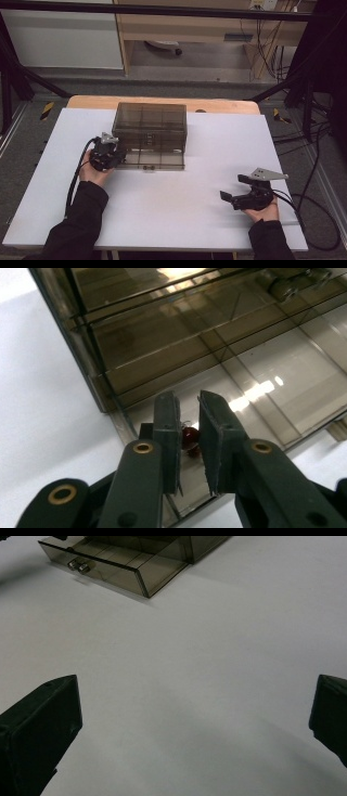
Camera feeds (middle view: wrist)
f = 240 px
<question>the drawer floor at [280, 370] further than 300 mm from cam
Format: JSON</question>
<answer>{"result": false}</answer>
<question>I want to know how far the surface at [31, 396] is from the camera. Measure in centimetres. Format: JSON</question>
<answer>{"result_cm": 14.2}</answer>
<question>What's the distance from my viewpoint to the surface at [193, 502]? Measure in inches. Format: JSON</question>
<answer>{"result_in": 4.7}</answer>
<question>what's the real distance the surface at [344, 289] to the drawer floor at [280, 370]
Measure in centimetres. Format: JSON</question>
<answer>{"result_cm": 8.1}</answer>
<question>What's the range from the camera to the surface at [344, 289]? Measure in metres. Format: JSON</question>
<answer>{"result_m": 0.176}</answer>
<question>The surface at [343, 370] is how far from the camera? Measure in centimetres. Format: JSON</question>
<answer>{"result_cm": 16.6}</answer>
